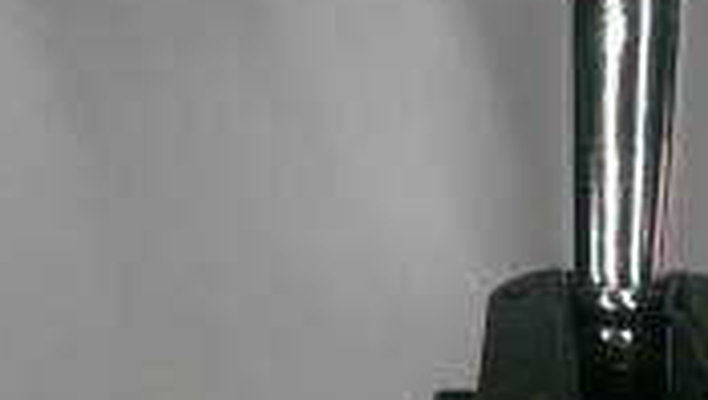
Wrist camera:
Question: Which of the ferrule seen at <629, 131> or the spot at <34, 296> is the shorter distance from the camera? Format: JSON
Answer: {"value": "ferrule seen at <629, 131>"}

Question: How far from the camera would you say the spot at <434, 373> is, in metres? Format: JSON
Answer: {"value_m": 0.135}

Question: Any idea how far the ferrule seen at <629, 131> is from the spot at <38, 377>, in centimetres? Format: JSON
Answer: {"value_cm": 11.1}

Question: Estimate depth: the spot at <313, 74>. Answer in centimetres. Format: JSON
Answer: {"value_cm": 15.2}

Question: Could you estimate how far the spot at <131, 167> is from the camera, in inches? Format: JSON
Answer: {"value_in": 6.2}

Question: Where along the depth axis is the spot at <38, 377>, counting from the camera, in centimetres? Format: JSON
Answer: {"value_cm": 15.5}

